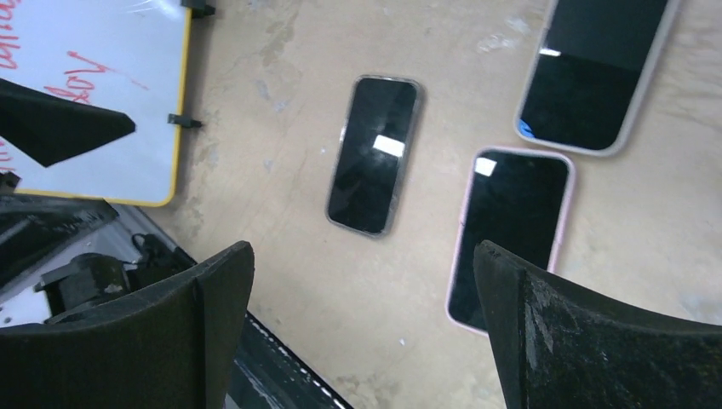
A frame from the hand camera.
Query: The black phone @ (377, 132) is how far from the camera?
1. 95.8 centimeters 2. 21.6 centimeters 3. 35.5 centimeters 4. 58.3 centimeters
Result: 3.
